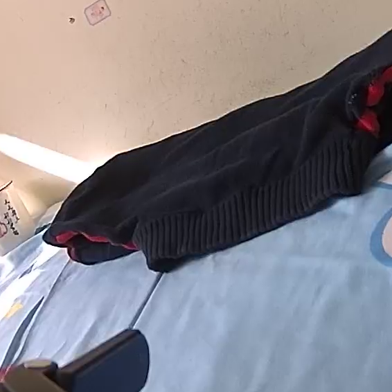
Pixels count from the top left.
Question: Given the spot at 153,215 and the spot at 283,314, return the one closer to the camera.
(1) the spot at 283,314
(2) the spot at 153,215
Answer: (1)

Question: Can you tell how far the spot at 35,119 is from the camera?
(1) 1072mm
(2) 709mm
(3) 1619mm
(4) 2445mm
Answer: (2)

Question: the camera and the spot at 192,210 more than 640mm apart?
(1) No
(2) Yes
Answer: (1)

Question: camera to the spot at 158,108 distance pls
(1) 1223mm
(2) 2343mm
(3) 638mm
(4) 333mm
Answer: (3)

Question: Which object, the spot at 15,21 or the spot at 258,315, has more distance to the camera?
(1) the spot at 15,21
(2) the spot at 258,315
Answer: (1)

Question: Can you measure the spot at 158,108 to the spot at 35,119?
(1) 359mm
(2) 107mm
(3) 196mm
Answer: (3)

